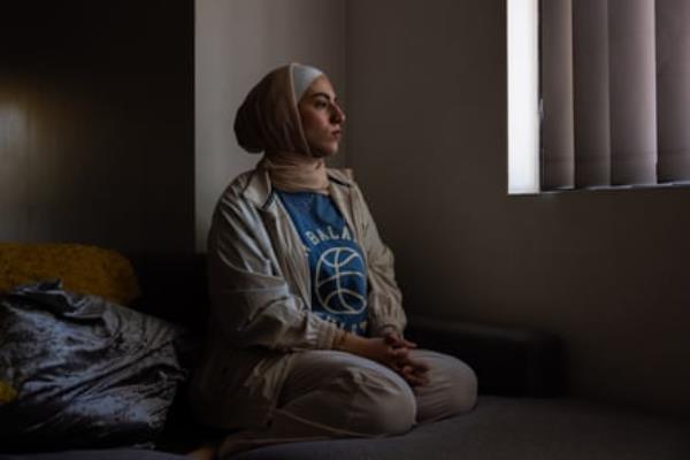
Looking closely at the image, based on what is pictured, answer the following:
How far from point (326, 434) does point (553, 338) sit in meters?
0.70

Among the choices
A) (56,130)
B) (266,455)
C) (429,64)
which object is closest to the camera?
(266,455)

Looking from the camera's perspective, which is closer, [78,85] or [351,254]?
[351,254]

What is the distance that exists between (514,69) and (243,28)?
0.82 meters

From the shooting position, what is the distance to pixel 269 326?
54.8 inches

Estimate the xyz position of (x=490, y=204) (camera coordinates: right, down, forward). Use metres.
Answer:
(0.41, -0.07, 1.88)

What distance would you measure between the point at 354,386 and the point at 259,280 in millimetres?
324

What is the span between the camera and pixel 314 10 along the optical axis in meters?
2.25

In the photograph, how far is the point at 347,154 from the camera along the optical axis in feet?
7.70

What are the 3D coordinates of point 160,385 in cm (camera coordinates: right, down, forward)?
(-39, 33, 140)

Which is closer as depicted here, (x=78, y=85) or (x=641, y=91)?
(x=641, y=91)

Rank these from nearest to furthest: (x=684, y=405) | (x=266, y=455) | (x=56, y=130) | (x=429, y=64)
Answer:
(x=266, y=455), (x=684, y=405), (x=429, y=64), (x=56, y=130)

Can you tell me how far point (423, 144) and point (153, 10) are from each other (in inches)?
36.2

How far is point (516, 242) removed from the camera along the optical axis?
182cm

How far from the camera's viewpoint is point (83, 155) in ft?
7.59

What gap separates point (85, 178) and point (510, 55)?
145 centimetres

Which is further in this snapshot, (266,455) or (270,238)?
(270,238)

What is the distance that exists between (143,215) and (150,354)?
2.47 ft

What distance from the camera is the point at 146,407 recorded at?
130 centimetres

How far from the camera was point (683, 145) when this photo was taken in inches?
61.1

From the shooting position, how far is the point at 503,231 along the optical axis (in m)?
1.85

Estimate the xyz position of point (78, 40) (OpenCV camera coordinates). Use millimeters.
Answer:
(-926, -658, 2326)

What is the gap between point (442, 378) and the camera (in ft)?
4.78
